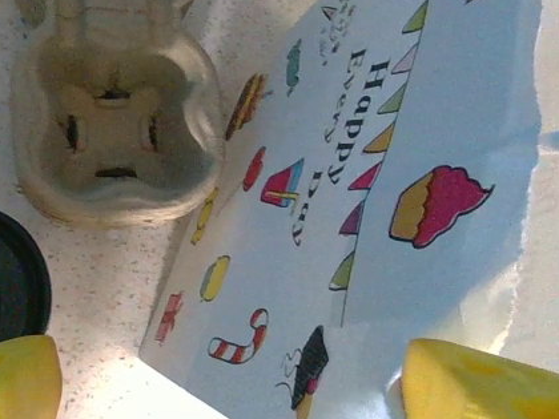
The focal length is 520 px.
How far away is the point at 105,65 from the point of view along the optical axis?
0.885ft

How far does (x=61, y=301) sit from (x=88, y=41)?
0.505 ft

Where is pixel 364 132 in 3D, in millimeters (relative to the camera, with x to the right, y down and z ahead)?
(27, -25, 171)

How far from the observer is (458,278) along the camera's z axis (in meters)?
0.111

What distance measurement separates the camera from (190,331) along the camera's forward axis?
0.244 meters

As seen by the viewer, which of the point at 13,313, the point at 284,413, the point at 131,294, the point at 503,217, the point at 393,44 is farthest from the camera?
the point at 131,294

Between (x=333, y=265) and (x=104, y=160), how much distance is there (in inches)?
7.01

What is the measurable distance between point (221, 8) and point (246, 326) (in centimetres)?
27.2

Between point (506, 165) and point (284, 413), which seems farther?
point (284, 413)

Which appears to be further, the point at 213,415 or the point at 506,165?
the point at 213,415

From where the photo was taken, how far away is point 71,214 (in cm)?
23.7

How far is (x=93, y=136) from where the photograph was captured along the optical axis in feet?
0.937

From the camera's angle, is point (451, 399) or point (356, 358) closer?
point (451, 399)

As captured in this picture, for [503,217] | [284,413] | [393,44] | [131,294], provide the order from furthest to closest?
1. [131,294]
2. [393,44]
3. [284,413]
4. [503,217]

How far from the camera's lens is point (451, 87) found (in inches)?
5.45

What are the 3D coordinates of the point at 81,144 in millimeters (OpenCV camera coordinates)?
(-111, -36, 279)

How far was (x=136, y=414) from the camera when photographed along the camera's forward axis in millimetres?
311

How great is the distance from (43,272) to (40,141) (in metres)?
0.063

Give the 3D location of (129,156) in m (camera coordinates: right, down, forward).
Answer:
(-0.086, -0.030, 0.290)

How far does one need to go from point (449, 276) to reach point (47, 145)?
20.3 centimetres

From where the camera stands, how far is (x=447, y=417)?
0.081m

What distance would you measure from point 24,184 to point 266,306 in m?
0.137

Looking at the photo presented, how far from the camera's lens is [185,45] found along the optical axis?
272mm
